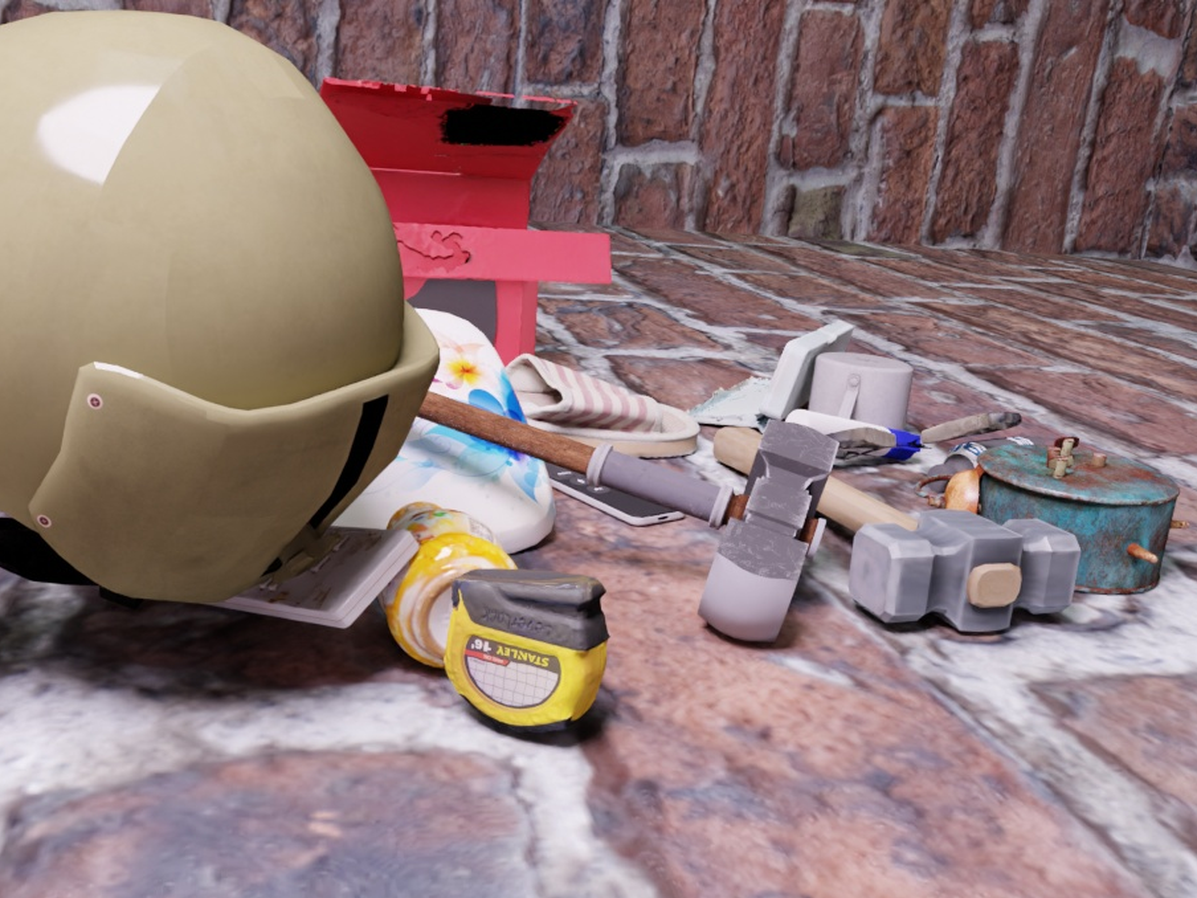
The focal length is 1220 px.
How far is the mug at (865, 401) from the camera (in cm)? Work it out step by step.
Edges: (808, 404), (908, 404)
Physical size ≈ 8.1 cm
Apparent size = 908 − 808 = 100 px
Depth = focal length × physical size / apparent size = 1220 × 8.1 / 100 = 98.8 cm
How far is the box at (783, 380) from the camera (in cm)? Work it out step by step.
Edges: (709, 424), (853, 326)
Physical size ≈ 15.6 cm
Apparent size = √((853 − 709)² + (424 − 326)²) = 174 px
Depth = focal length × physical size / apparent size = 1220 × 15.6 / 174 = 109.4 cm
